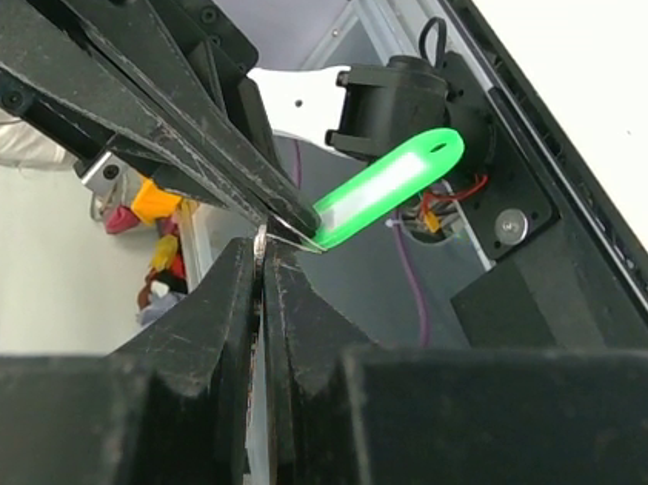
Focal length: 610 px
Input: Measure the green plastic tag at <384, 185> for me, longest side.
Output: 4.2 centimetres.
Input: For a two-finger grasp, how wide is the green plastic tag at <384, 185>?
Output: 1.2 centimetres.
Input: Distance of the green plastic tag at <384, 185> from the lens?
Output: 15.5 centimetres.
